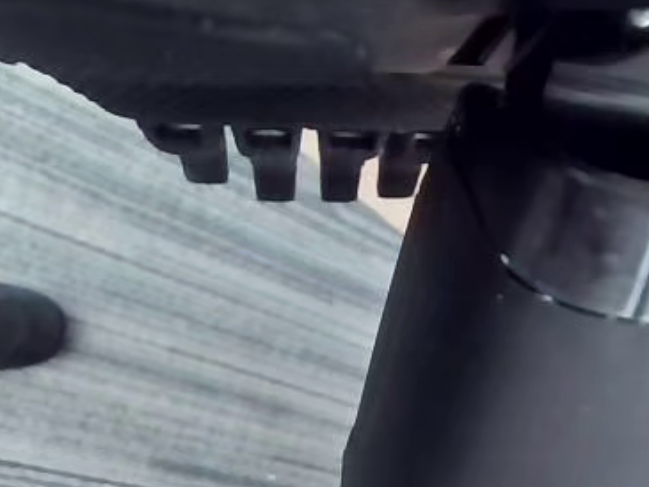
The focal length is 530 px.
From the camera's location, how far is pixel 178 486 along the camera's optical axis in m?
0.473

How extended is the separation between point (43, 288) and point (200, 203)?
157 mm

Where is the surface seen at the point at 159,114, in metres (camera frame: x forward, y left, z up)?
(0.088, 0.026, 0.020)

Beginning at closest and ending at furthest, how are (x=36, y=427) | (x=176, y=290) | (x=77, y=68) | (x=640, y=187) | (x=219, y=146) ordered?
(x=640, y=187) → (x=77, y=68) → (x=219, y=146) → (x=36, y=427) → (x=176, y=290)

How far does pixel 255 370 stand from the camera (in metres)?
0.527

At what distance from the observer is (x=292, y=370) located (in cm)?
54.5

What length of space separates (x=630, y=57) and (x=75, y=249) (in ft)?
1.628

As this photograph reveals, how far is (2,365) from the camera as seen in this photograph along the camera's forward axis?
16.80 inches

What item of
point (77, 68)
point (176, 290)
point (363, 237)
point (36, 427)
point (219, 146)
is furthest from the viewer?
point (363, 237)

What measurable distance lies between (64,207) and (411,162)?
43.8cm

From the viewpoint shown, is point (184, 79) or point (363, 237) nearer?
point (184, 79)

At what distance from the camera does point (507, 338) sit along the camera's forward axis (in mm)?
42

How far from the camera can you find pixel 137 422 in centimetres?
47.0

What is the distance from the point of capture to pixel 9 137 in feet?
1.561

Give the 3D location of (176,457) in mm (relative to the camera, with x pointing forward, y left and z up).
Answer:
(478, 133, -193)

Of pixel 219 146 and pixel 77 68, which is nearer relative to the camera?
pixel 77 68

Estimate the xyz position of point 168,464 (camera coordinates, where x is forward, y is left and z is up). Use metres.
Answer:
(0.473, 0.140, -0.198)

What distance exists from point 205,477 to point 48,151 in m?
0.322

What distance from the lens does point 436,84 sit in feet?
0.253

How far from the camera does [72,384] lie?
455 mm

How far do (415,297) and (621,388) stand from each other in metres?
0.019

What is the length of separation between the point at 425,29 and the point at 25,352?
46.6 cm
